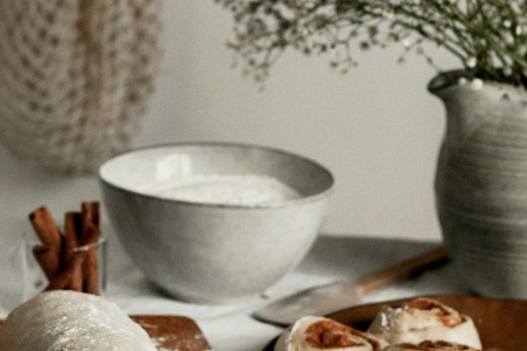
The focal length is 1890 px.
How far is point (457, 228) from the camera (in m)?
1.441
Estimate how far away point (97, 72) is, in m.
1.869
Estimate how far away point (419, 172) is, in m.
2.014
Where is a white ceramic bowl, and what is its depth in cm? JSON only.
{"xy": [214, 227], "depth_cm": 139.6}
